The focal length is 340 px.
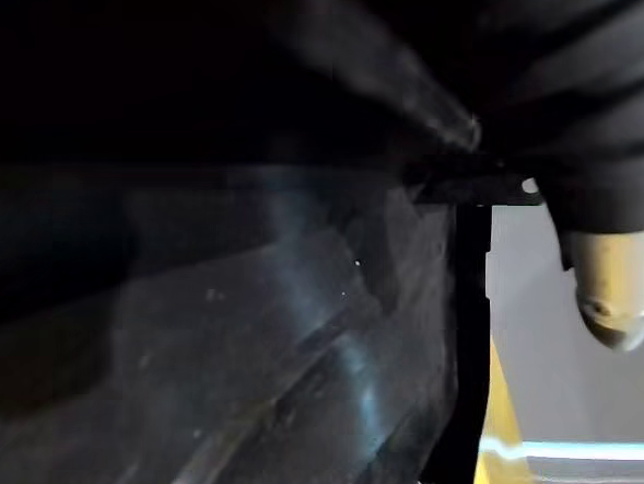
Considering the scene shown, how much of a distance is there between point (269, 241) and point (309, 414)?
48 mm

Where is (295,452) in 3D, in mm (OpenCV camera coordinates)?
(-6, 52, 82)

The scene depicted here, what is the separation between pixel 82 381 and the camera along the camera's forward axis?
0.148 ft

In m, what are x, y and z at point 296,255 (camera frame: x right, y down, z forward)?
(-0.005, 0.003, 0.076)

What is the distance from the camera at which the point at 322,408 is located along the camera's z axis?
9.0cm

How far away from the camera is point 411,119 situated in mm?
107

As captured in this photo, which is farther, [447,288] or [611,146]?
[447,288]

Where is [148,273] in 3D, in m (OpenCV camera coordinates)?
(-0.026, 0.005, 0.052)

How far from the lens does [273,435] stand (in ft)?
0.248

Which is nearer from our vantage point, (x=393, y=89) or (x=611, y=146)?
(x=611, y=146)

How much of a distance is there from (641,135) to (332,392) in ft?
0.289

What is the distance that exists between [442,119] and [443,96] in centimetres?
2.1

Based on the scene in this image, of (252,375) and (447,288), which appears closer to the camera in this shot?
(252,375)

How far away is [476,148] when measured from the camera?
12.6cm

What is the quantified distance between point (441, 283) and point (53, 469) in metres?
0.132

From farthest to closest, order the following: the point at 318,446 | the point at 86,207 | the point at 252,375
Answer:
the point at 318,446, the point at 252,375, the point at 86,207

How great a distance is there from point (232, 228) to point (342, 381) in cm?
6.0

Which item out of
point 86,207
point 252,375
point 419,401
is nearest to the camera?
point 86,207

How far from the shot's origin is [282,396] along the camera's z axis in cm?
7.6

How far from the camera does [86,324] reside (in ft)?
0.150

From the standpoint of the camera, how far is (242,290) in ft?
0.214

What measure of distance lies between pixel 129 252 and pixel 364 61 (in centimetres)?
7.1

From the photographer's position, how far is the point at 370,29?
87mm
